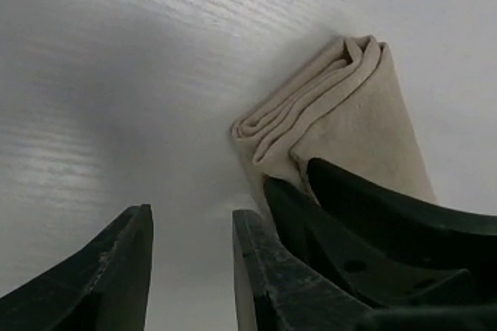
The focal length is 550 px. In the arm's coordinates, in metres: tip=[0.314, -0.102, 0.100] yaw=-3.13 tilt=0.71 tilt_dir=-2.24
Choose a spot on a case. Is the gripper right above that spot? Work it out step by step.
Case: pixel (342, 114)
Going straight down, the gripper lands at: (92, 130)
Offset right in the picture ~ 0.112 m
Offset up in the picture ~ -0.004 m
Picture right, in the arm's axes = (cos(yaw), sin(yaw)) = (cos(-3.13), sin(-3.13)) = (-1.000, -0.012)
Picture up, in the arm's axes = (-sin(yaw), cos(yaw)) = (0.012, -1.000)
Move = offset right * picture right + offset up * picture up = 0.112 * (-1.000, -0.012) + (-0.004) * (0.012, -1.000) = (-0.112, 0.003) m
New position = tip + move = (0.314, -0.102) + (-0.112, 0.003) = (0.202, -0.099) m
Distance to move = sqrt((-0.112)**2 + 0.003**2) = 0.112 m
Lined up (within 0.02 m)? 0.112 >= 0.02, so no
